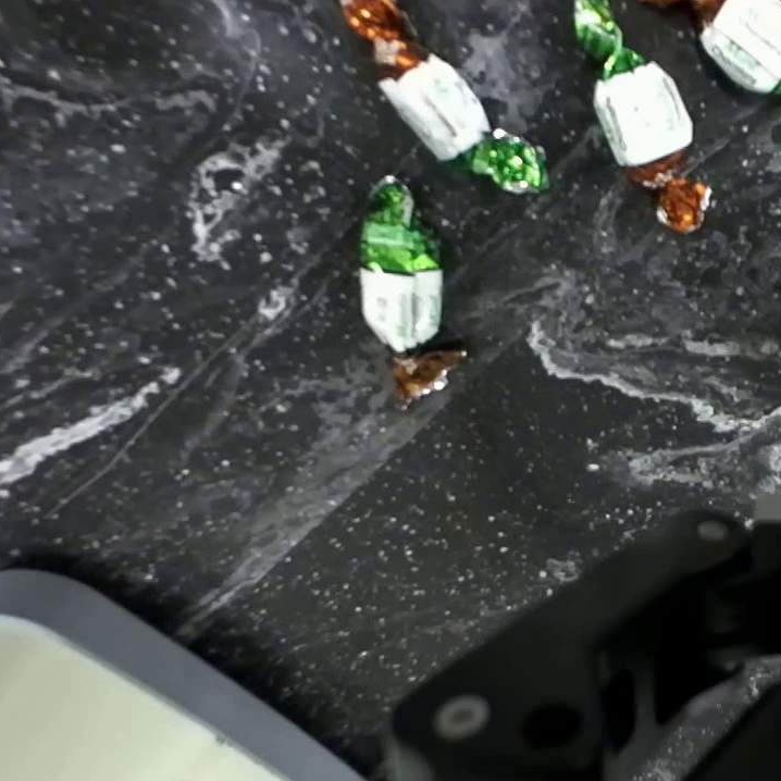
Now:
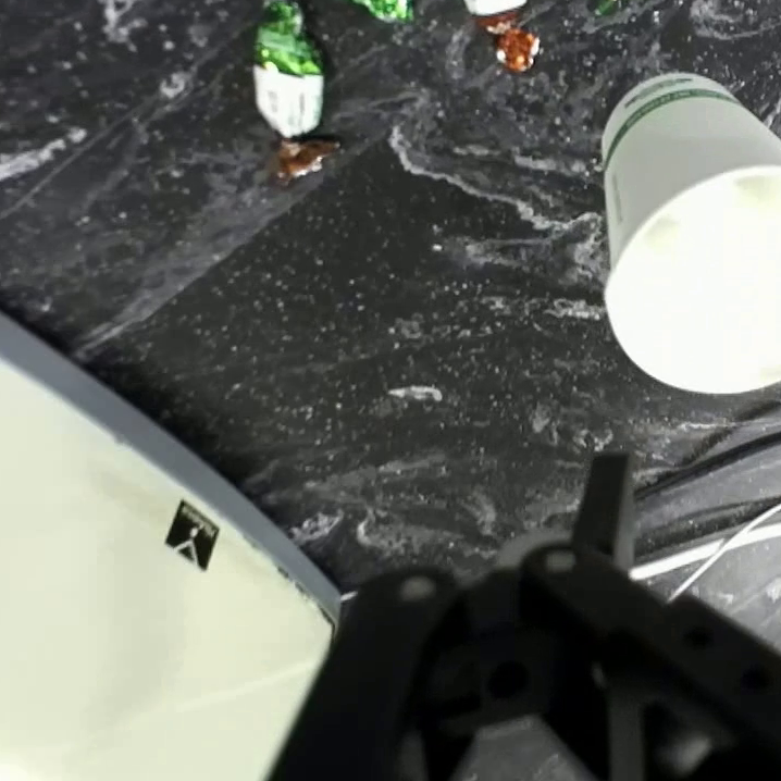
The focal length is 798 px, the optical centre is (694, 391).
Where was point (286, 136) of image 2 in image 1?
[399, 351]
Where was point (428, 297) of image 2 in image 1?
[585, 529]
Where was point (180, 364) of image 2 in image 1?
[297, 633]
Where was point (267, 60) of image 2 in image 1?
[372, 260]
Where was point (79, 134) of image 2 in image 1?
[174, 373]
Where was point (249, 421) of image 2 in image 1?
[380, 695]
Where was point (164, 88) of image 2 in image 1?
[263, 309]
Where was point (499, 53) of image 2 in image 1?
[660, 213]
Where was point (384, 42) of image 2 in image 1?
[516, 220]
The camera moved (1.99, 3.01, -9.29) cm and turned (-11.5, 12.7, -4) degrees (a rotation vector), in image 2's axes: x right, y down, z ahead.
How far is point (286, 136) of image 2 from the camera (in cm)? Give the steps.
In image 1: (399, 351)
Lens distortion: small
With the camera's turn undone = (399, 351) rotated by (11.5, -12.7, 4) degrees = (170, 140)
Disparity in x = 170 - 286 = -116 px
Pixels from centre = 170 - 694 = -524 px
Depth = (focal length × move right - pixels from centre × move ahead) / disparity = (798 × 1.99 - (-524) × (-9.29)) / (-116) = (1588.02 - 4867.96) / (-116) = -3279.94 / (-116) = 28.3 cm
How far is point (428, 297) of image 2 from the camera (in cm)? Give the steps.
In image 1: (585, 529)
Lens distortion: small
With the camera's turn undone = (585, 529) rotated by (11.5, -12.7, 4) degrees = (394, 356)
Disparity in y = 356 - 297 = 59 px
Pixels from centre = 356 - 391 = -35 px
Depth = (focal length × move down - pixels from centre × move ahead) / disparity = (798 × 3.01 - (-35) × (-9.29)) / 59 = (2401.98 - 325.15) / 59 = 2076.83 / 59 = 35.2 cm
